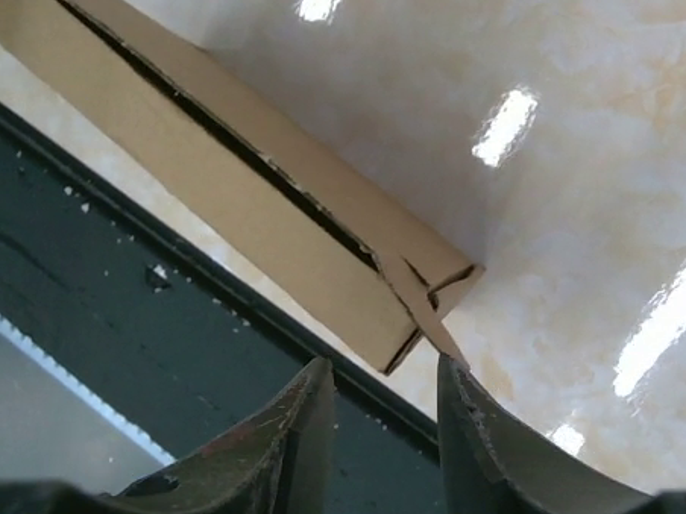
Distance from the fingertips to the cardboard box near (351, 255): 5.0 centimetres.
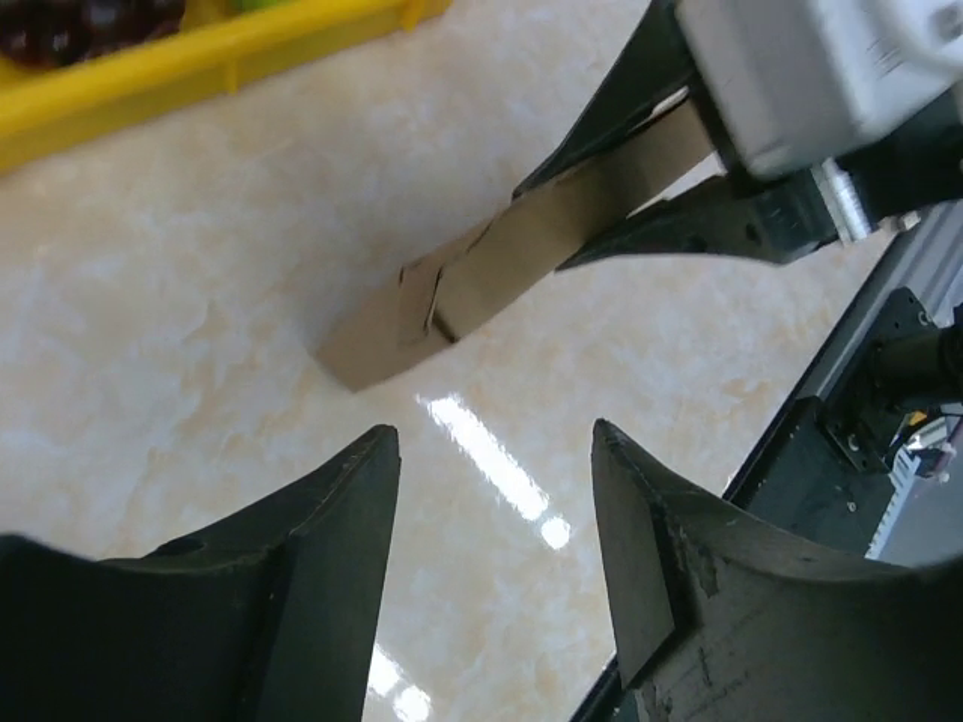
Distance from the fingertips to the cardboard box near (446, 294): 6.7 centimetres.
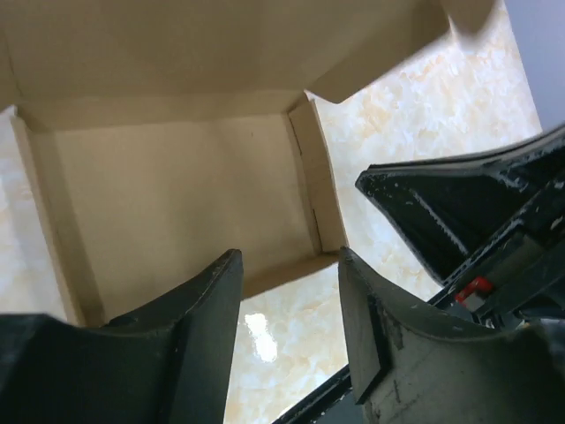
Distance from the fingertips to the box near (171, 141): 15.1 centimetres.
